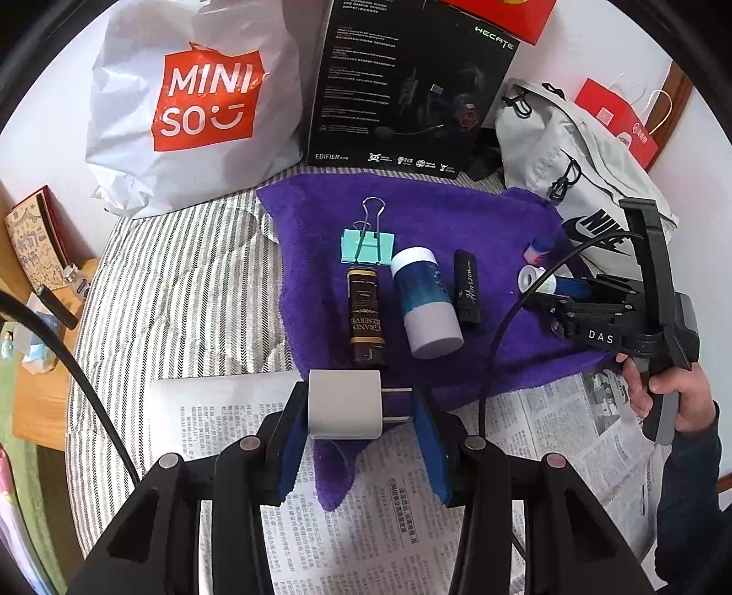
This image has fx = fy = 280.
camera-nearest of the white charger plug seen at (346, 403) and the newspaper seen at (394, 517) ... The white charger plug.
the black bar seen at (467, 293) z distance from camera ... 8.6 in.
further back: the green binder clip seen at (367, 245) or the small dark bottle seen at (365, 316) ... The green binder clip.
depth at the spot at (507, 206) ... 11.3 in.
